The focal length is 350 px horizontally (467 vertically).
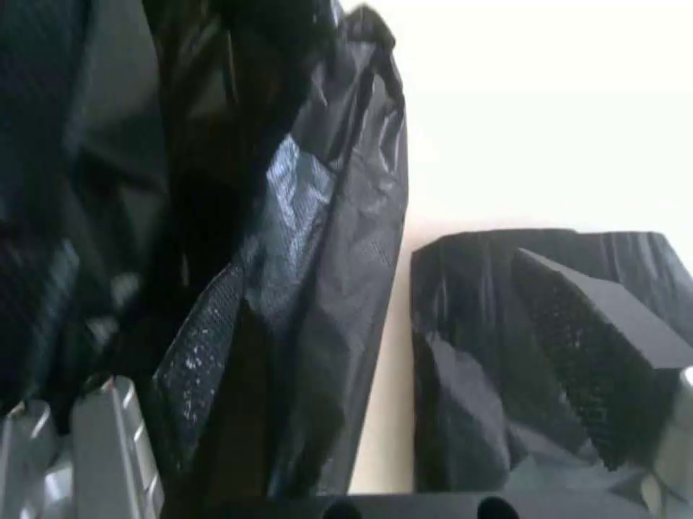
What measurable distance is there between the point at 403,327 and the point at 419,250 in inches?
3.15

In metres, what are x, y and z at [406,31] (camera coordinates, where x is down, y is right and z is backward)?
(-0.286, 0.099, -0.583)

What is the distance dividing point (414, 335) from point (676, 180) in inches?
13.01

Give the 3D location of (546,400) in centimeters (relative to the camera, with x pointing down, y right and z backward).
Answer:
(11.4, 21.4, -37.4)

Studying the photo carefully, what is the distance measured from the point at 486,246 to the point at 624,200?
16.6 cm

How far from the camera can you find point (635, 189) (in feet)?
1.36

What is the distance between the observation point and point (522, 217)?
0.45m

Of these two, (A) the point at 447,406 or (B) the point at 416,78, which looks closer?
(A) the point at 447,406

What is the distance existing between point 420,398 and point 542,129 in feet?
1.04

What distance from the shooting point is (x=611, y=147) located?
0.44 metres

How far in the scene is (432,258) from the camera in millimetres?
457

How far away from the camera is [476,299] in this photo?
0.42 meters

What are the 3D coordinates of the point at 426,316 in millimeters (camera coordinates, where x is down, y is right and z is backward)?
(54, 100, -441)

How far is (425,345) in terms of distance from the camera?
43.2cm

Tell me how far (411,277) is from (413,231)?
5.7 centimetres

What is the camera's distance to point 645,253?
0.39m

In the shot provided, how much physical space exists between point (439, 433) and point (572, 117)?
1.163ft

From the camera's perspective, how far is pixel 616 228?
1.344 ft

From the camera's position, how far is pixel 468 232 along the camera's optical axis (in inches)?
17.69
